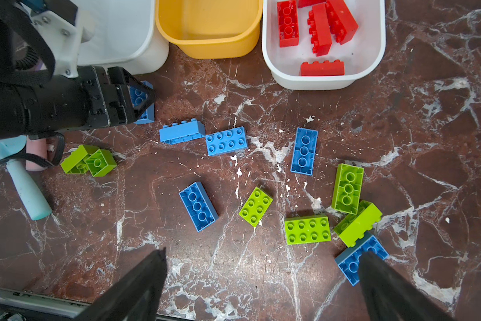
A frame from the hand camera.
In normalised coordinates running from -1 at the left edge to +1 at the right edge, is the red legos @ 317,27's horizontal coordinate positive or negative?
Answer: positive
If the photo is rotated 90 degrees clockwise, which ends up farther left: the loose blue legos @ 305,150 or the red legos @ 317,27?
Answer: the loose blue legos
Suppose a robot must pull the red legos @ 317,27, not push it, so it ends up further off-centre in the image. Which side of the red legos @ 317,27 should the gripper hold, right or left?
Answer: right
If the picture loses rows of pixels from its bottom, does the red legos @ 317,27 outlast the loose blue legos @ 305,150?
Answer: yes
